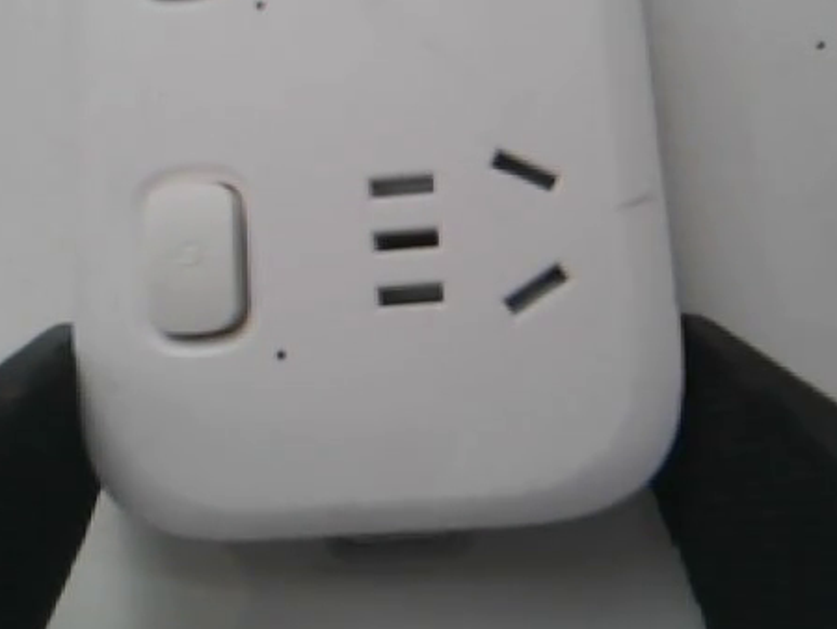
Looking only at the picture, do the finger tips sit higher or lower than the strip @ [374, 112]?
Lower.
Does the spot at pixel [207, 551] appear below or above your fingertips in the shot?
Below.
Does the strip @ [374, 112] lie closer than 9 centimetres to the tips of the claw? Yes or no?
Yes.
